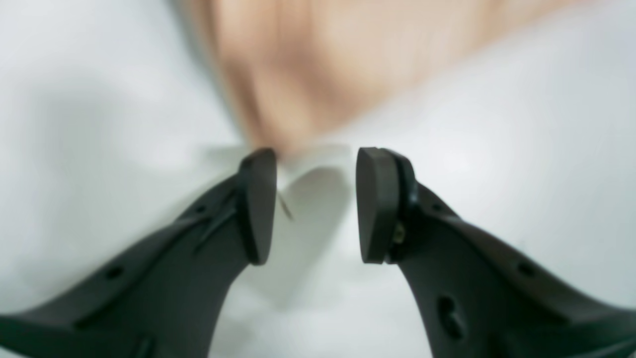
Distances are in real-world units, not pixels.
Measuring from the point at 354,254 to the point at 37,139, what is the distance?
177 millimetres

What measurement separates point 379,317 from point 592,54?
6.70 inches

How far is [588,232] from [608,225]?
0.037ft

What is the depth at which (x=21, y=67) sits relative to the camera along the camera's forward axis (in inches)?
5.22

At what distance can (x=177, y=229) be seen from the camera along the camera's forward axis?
0.07m

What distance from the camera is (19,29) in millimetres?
129

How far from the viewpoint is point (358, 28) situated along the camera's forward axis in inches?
5.02

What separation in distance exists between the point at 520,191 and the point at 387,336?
0.10m

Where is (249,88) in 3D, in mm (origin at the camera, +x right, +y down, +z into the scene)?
(-36, -46, 133)

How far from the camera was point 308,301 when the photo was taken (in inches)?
5.93

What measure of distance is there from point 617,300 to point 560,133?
0.10 metres

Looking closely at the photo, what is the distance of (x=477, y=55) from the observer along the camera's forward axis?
0.13 metres

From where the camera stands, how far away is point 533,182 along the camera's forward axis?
0.452 feet

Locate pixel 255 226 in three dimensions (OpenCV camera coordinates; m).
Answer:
(-0.023, 0.015, 0.092)

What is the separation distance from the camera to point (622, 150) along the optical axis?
0.445 ft

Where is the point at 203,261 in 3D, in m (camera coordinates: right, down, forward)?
(-0.033, 0.022, 0.075)

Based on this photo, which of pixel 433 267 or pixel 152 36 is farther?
pixel 152 36

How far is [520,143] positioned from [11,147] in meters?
0.27

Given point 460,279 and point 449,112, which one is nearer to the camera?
point 460,279

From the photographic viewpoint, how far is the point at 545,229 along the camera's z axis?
5.52 inches

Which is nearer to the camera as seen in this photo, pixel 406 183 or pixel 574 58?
pixel 406 183
